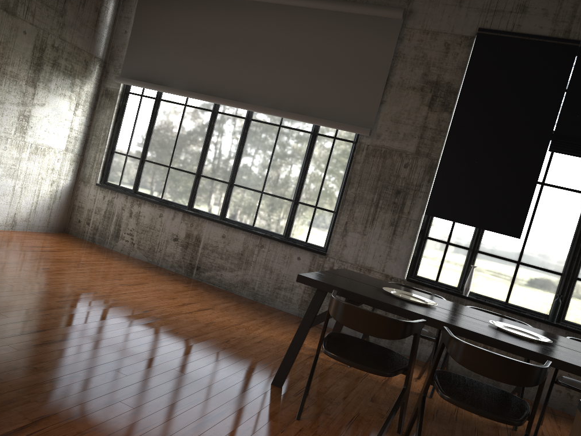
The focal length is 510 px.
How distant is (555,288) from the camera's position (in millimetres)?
6328

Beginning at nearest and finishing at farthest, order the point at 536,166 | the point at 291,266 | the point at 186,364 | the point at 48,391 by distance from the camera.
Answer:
the point at 48,391
the point at 186,364
the point at 536,166
the point at 291,266

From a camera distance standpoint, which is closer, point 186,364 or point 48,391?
point 48,391

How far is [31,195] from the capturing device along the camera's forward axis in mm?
8108

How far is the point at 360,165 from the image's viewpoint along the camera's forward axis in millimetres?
7188

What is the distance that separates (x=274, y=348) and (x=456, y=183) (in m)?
3.24

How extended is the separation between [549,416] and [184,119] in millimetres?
6595

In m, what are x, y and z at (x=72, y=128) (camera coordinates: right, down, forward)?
(-3.61, -1.49, 8.53)

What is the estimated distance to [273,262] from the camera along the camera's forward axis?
7561mm

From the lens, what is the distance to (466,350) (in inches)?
135

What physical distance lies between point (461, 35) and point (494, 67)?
2.05 feet

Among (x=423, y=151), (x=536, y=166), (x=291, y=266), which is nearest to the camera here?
(x=536, y=166)

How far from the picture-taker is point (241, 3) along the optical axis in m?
7.96

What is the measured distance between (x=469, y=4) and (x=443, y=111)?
142 cm

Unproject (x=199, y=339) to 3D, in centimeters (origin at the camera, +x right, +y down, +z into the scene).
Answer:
(-92, 123, 512)

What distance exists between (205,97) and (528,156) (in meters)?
4.69

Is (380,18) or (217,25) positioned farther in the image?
(217,25)

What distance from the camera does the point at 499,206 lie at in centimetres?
654

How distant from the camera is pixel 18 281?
5.44m

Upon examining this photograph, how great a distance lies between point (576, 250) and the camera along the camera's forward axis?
6.25 metres

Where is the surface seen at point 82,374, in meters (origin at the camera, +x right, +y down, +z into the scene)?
(-1.50, 1.13, 3.64)

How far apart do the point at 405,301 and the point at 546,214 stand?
118 inches
